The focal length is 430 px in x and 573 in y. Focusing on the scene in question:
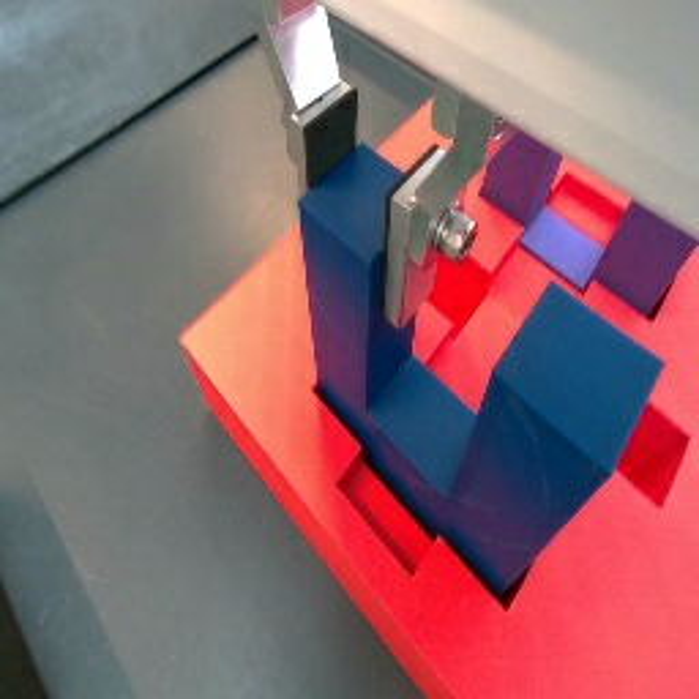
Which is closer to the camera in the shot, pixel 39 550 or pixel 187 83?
pixel 39 550

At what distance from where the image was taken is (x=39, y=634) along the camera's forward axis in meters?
0.202

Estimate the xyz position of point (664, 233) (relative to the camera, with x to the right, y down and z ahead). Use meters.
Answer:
(0.145, -0.039, 0.190)

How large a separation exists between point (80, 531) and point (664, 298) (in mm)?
318

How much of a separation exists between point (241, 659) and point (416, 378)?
5.02 inches

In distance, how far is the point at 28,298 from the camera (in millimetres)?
285

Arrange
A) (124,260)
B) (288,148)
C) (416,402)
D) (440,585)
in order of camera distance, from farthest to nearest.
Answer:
(124,260) → (416,402) → (440,585) → (288,148)

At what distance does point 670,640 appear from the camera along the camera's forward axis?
0.151 metres

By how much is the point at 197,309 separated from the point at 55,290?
101 millimetres

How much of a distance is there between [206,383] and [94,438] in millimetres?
83

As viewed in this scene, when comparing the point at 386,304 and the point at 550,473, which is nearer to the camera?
the point at 550,473

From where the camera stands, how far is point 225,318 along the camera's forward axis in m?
0.213

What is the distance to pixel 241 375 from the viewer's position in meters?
0.199

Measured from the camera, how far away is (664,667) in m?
0.148

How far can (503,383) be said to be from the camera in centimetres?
10.7

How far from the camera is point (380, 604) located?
0.533 ft

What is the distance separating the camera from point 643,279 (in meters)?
0.206

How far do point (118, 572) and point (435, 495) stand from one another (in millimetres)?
162

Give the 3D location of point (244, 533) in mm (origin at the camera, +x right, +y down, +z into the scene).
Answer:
(-51, 72, 221)

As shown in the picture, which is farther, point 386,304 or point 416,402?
point 416,402

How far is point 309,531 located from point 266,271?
0.333ft

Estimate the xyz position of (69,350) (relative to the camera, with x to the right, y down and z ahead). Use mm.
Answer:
(-173, 1, 268)

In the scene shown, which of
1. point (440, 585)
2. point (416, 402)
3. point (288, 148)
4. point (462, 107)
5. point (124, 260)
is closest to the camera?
point (462, 107)
